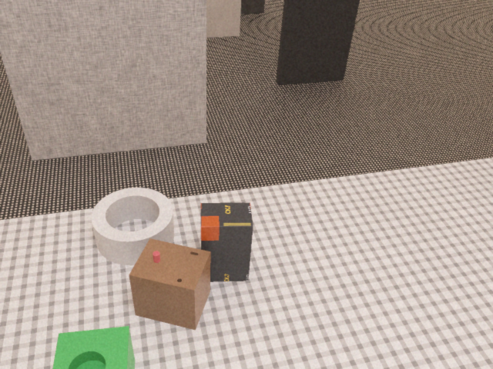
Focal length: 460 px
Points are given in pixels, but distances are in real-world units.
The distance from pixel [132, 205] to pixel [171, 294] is 208 millimeters.
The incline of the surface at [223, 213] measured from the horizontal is 0 deg.
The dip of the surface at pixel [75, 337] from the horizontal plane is 0 deg.
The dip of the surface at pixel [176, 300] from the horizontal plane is 90 deg.
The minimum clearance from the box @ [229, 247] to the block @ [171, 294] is 11 millimeters.
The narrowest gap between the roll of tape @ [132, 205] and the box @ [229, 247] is 51 millimeters.
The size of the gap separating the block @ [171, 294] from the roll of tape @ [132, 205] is 31 millimeters.
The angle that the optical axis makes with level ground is 39 deg.
